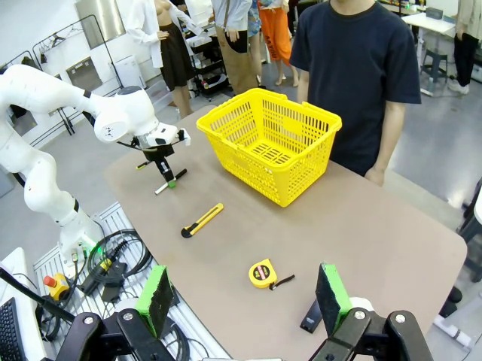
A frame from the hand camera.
Which is the wider of the two in real life, the small round yellow tape measure or the basket at (272, 141)?
Answer: The basket.
Relative to the small round yellow tape measure, is the basket at (272, 141) up or down in the image?
Answer: Up.
hey, quick one: if someone slid the basket at (272, 141) over to the small round yellow tape measure, would it be getting closer to the camera or farther from it?
Answer: Closer.
